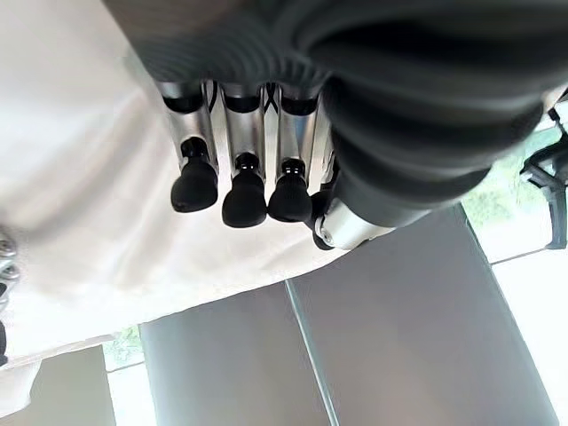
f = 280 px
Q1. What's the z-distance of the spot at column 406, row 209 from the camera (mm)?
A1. About 85 mm.

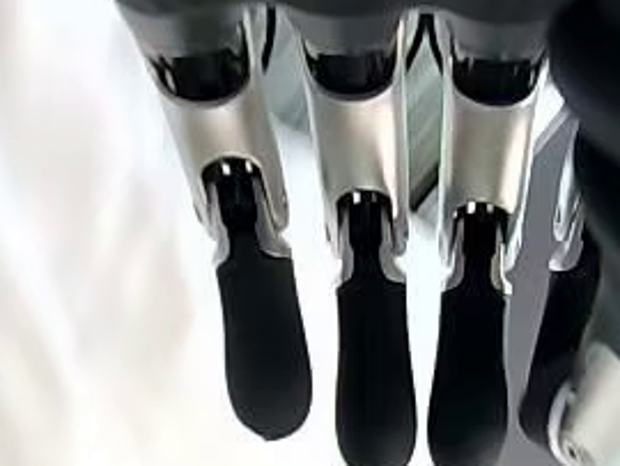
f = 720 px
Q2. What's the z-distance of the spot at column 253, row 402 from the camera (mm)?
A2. About 131 mm.

